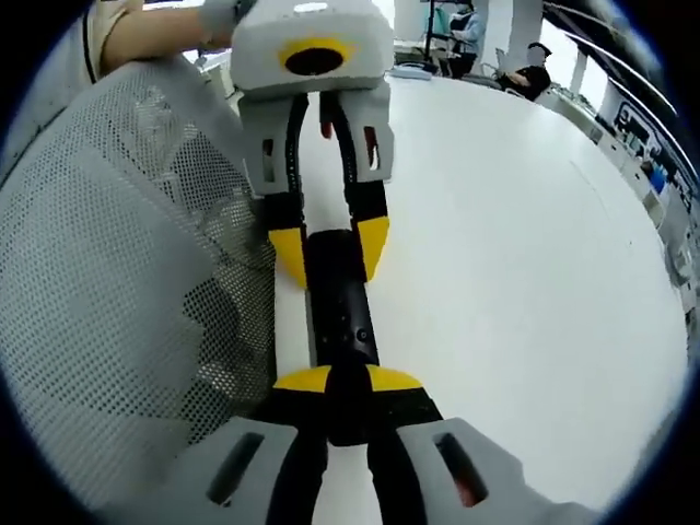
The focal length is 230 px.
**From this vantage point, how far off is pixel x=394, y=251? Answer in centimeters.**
The camera is 18.8 centimeters from pixel x=394, y=251.

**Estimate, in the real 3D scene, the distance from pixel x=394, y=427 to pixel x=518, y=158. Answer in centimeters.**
Around 39.7 centimeters.

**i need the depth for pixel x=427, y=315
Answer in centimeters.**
I'd say 15.9 centimeters.

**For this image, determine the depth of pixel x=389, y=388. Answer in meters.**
Looks like 0.083 meters.

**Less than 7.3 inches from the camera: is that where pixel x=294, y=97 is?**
yes

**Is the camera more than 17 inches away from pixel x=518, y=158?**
no

